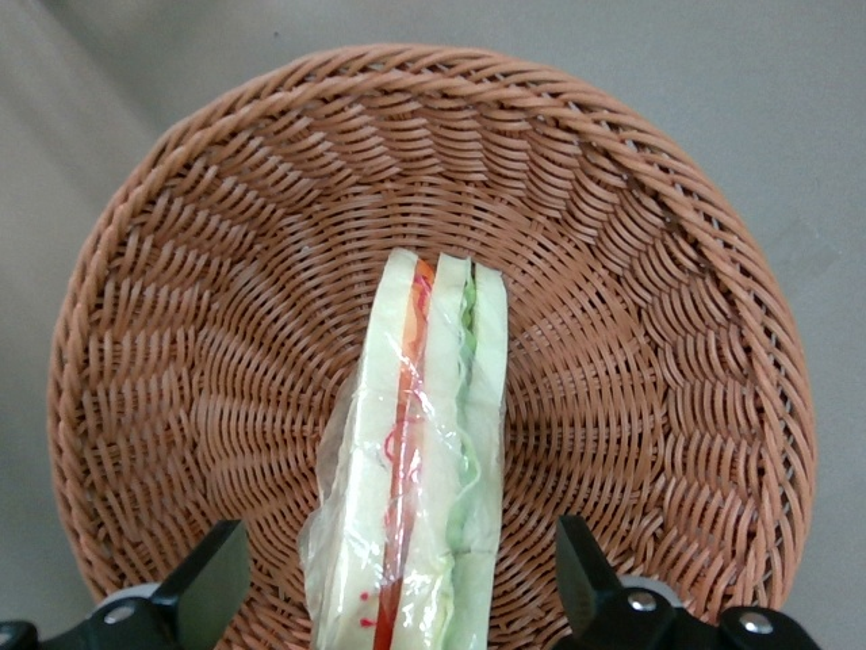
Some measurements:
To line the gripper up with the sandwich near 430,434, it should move 1 cm right and 2 cm up.
